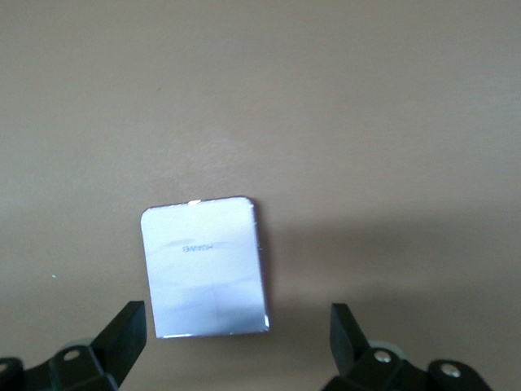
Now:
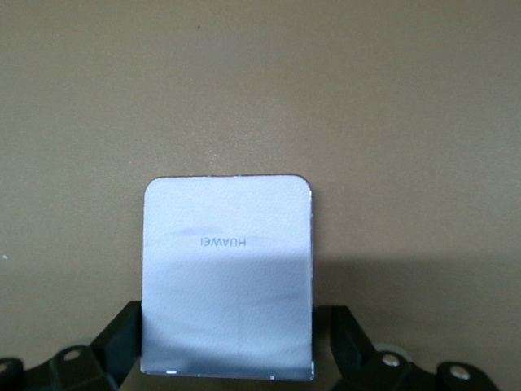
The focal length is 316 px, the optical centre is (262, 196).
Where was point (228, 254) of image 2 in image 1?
[202, 256]
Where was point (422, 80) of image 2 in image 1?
[328, 109]
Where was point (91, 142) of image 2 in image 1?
[97, 187]
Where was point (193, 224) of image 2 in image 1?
[176, 238]
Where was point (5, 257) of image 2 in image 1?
[54, 276]
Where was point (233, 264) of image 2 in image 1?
[206, 262]
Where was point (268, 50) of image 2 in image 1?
[213, 101]
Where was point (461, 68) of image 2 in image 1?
[356, 96]
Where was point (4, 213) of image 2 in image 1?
[47, 245]
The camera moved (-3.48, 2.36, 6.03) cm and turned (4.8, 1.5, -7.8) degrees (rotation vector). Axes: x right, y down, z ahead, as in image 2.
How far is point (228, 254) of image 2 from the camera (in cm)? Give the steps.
Match in image 1: (202, 256)
Lens distortion: small
Corrected for the turn = (202, 256) rotated by (-4.8, -1.5, 7.8) degrees = (183, 275)
Parallax in x = 183 - 228 = -45 px
Pixels from centre = 183 - 262 = -79 px
Depth = (focal length * move right - pixels from centre * move ahead) / parallax = (316 * (-3.48) - (-79) * 6.03) / (-45) = (-1099.68 - (-476.37)) / (-45) = -623.31 / (-45) = 13.9 cm
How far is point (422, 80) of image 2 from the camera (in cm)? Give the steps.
Match in image 1: (328, 109)
Lens distortion: small
Corrected for the turn = (328, 109) rotated by (-4.8, -1.5, 7.8) degrees = (327, 146)
Parallax in x = 327 - 422 = -95 px
Pixels from centre = 327 - 262 = 65 px
Depth = (focal length * move right - pixels from centre * move ahead) / parallax = (316 * (-3.48) - 65 * 6.03) / (-95) = (-1099.68 - 391.95) / (-95) = -1491.63 / (-95) = 15.7 cm
